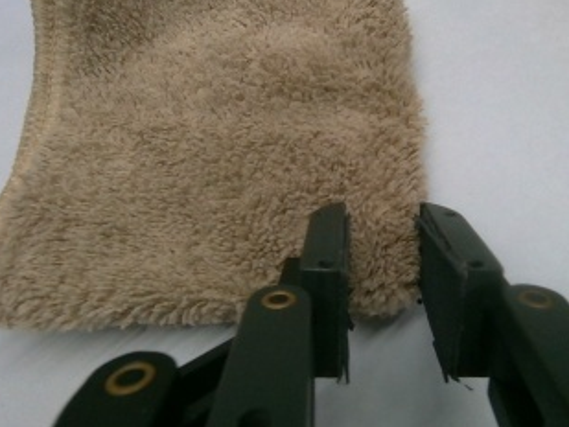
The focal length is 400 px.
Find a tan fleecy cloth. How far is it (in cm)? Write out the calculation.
Position in the image: (218, 148)
Endpoints: (15, 161), (422, 161)
Size in pixels = 422 − 15 = 407 px
Real size ≈ 10.9 cm
Distance = focal length × real size ÷ size in pixels = 400 × 10.9 ÷ 407 = 10.7 cm
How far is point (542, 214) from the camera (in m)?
0.124
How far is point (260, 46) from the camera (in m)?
0.126
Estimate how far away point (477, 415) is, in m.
0.101
